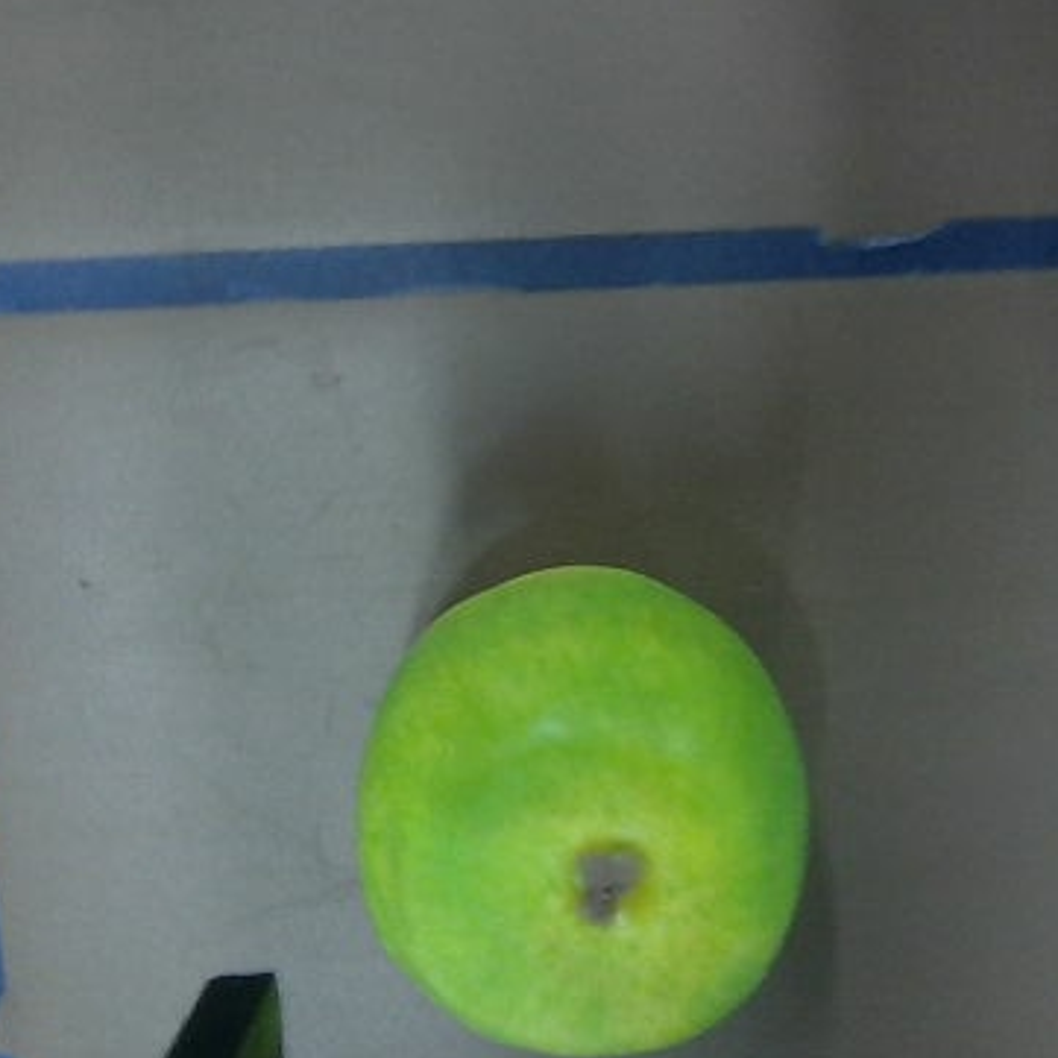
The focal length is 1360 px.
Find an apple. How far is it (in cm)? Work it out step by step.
Pixel: (584, 789)
Edge pixels: (583, 567), (583, 1056)
Apparent size = 1056 - 567 = 489 px
Physical size ≈ 7.8 cm
Depth = focal length · physical size / apparent size = 1360 · 7.8 / 489 = 21.7 cm
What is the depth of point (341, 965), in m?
0.28
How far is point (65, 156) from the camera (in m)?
0.25
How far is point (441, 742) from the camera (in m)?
0.21
